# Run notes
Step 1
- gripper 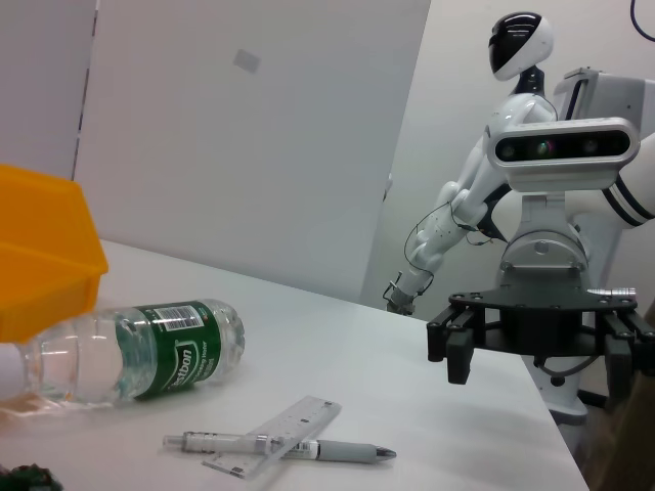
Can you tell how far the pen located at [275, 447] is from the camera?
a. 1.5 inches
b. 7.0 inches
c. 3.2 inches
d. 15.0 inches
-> d
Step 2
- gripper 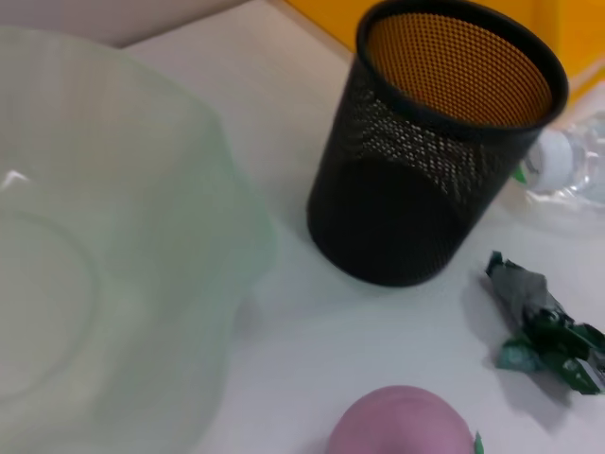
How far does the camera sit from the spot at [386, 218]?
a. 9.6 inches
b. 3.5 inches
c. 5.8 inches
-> a
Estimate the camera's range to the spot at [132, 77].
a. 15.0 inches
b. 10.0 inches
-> b
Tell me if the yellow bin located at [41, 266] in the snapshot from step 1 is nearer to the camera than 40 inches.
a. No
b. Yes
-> b
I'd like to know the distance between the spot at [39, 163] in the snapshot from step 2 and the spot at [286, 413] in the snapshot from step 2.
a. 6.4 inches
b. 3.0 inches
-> a
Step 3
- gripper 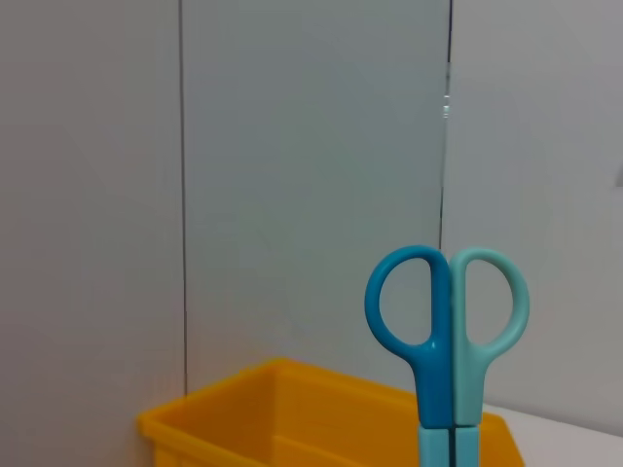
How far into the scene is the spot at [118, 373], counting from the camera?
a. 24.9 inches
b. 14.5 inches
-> b
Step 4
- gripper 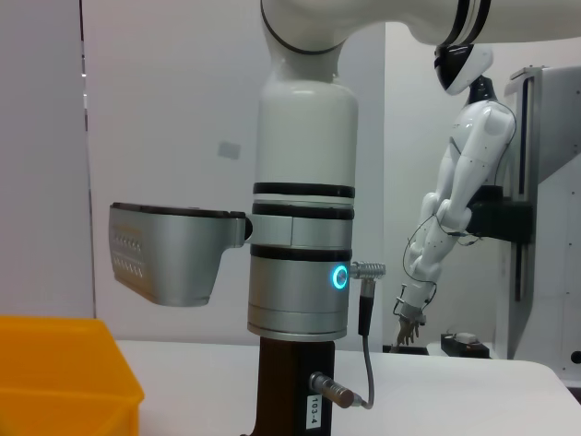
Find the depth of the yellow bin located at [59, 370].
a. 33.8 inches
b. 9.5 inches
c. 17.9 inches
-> c
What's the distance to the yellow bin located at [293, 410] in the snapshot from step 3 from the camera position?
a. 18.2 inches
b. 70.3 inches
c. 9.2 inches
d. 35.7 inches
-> a
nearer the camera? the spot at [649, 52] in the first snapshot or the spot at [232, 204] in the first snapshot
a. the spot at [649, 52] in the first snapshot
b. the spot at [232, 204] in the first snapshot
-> b
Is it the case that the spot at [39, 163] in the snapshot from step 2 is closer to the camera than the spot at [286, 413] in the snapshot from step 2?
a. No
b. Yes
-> a
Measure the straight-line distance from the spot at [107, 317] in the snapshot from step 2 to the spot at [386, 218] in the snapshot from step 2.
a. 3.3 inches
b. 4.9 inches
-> b
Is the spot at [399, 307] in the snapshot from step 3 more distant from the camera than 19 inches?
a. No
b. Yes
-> b
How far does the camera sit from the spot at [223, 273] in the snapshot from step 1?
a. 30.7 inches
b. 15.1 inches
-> a
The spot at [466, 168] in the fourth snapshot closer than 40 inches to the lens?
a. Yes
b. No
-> b
